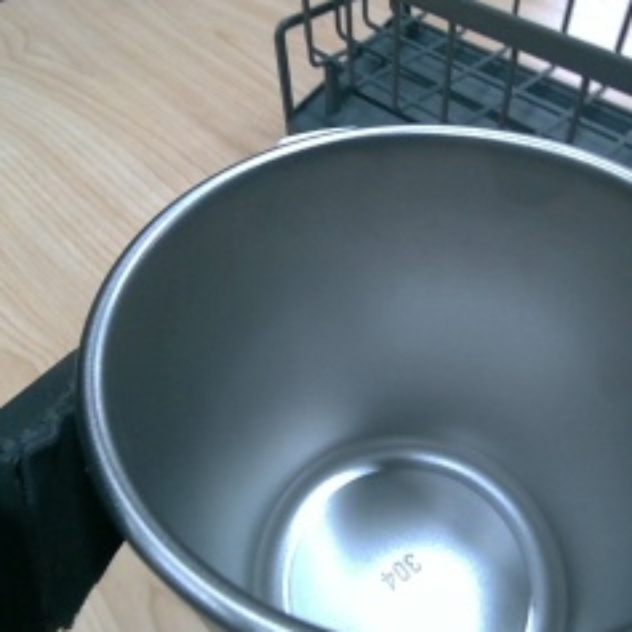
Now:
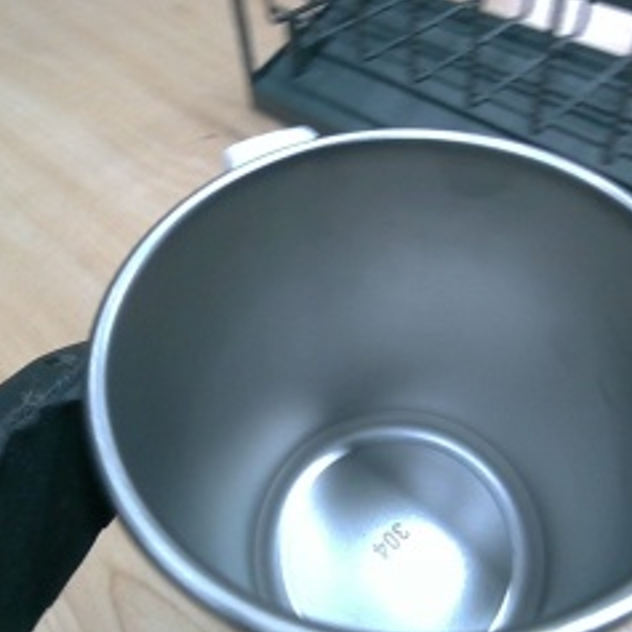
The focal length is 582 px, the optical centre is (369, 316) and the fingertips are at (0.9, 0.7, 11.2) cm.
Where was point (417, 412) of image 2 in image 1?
[439, 438]
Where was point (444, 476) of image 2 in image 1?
[462, 507]
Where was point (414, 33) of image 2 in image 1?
[448, 81]
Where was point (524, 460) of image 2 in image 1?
[549, 497]
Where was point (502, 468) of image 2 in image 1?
[526, 503]
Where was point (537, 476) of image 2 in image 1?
[562, 514]
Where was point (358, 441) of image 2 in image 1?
[377, 462]
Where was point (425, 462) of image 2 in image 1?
[443, 491]
